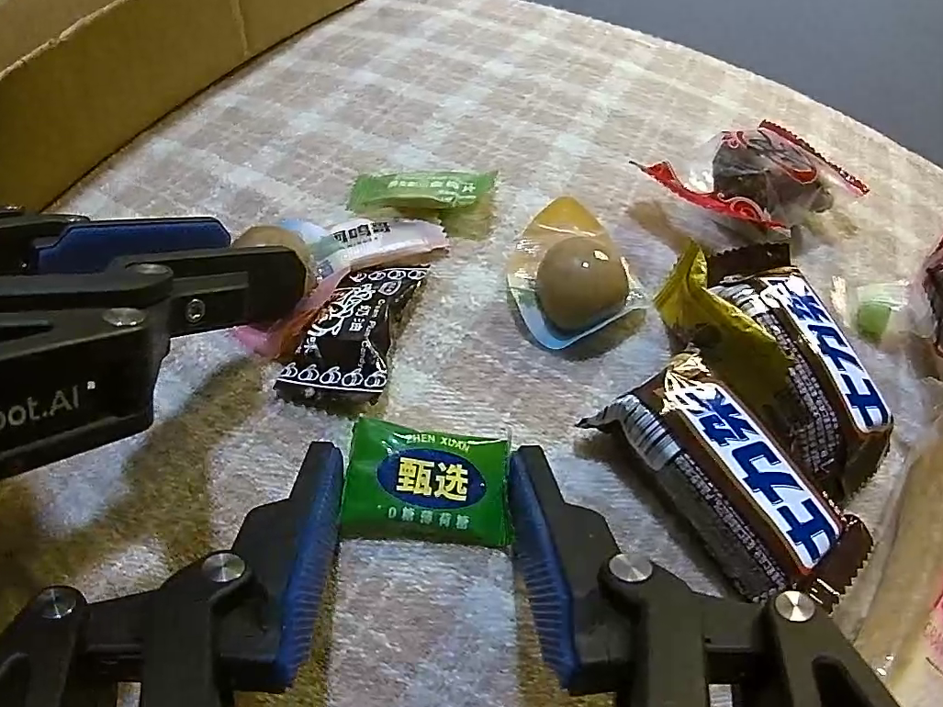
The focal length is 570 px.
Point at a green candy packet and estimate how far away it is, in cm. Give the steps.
Pixel: (412, 481)
Opposite edges: (424, 538), (433, 433)
Apparent size = √((433 − 424)² + (538 − 433)²) = 105 px
Physical size ≈ 2.4 cm
Depth = focal length × physical size ÷ apparent size = 570 × 2.4 ÷ 105 = 13.0 cm
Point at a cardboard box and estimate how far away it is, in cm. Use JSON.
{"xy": [65, 66], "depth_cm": 16.6}
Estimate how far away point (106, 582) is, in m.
0.110
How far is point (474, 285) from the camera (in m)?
0.162
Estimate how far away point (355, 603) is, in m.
0.109
